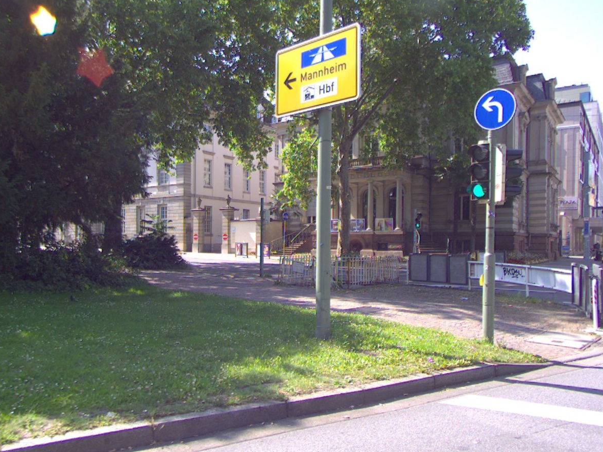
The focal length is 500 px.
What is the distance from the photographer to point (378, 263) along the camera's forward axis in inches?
669

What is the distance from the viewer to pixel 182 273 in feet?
58.6

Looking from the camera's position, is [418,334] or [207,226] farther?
[207,226]

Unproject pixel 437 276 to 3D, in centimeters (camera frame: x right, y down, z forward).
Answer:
(436, 161, 1715)

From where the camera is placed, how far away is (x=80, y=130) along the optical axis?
10.9m

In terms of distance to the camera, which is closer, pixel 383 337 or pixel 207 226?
pixel 383 337

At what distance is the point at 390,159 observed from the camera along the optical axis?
119ft

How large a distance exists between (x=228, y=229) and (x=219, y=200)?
8977 mm

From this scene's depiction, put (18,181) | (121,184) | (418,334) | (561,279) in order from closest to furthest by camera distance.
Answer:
(418,334) < (18,181) < (121,184) < (561,279)

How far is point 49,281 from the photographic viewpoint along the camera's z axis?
11.3 metres

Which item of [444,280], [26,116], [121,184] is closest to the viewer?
[26,116]

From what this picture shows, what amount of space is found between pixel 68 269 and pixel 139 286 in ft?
6.23

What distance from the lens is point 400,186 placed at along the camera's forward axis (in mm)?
39347

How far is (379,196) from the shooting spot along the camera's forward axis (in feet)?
132

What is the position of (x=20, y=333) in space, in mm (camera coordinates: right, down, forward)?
(-3754, 1380, 6254)

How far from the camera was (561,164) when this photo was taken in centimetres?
6336

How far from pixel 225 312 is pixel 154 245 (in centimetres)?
1477

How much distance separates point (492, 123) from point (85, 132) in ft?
27.4

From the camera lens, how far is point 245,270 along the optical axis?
21300 mm

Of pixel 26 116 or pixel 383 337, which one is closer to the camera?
pixel 383 337

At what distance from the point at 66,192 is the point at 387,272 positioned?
10.9m

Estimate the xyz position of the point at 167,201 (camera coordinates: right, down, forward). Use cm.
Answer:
(-1354, -236, 4941)

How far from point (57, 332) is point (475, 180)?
6440 millimetres
